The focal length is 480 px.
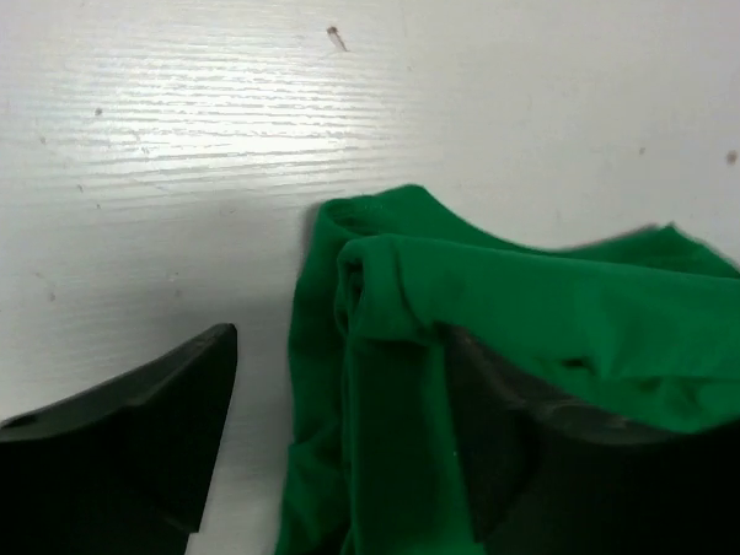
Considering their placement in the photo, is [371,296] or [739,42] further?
[739,42]

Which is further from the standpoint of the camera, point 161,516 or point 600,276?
point 600,276

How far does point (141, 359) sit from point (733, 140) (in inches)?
11.57

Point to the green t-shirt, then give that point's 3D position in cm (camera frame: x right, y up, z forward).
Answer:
(550,327), at (6.6, -1.8, 17.9)

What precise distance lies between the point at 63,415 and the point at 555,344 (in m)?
0.158

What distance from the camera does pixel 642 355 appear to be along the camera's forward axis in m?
0.192

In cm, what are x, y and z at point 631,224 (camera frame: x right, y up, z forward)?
(12.6, 2.6, 23.6)

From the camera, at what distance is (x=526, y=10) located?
0.202 m

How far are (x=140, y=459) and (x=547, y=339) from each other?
5.65 inches

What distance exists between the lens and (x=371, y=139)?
19.3 centimetres

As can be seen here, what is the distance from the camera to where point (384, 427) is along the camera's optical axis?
0.170 m

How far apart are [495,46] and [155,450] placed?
0.194 m

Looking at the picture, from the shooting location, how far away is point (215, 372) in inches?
4.95

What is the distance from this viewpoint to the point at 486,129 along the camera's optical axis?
0.677ft

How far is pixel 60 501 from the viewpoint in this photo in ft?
0.201

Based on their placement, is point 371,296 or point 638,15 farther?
point 638,15

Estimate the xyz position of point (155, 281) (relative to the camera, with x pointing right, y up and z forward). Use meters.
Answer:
(-0.081, -0.002, 0.180)

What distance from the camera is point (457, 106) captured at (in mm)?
201
